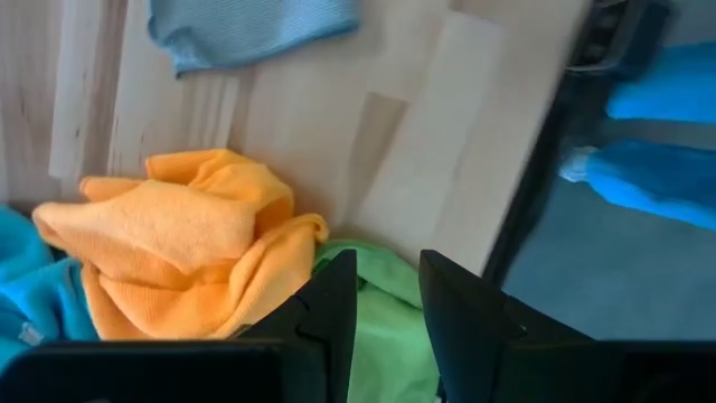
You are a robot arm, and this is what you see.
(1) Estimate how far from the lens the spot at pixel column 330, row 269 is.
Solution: About 8.9 centimetres
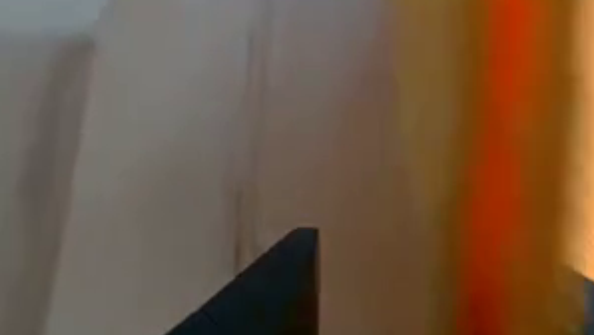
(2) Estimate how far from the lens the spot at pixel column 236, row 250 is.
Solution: About 15.3 centimetres
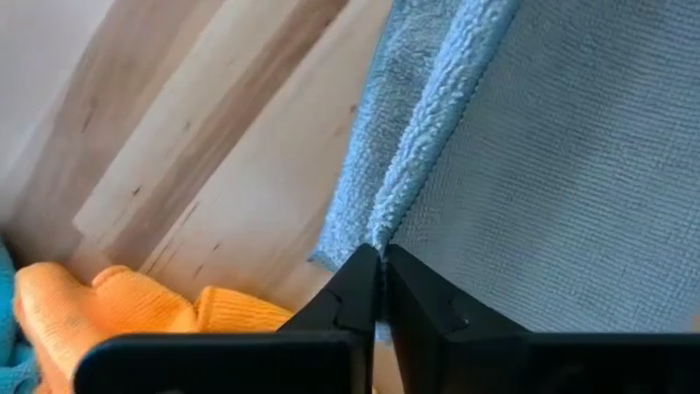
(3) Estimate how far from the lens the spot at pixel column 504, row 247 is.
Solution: About 14.3 centimetres
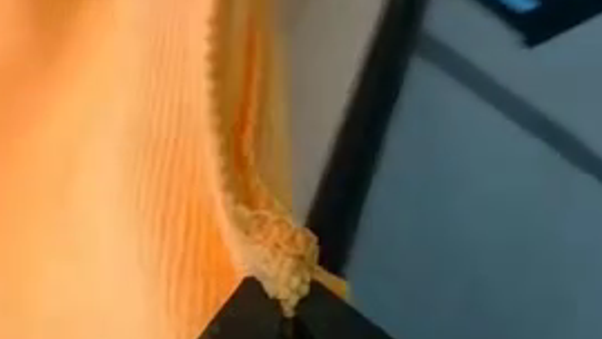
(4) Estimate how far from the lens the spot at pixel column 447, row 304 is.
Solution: About 133.7 centimetres
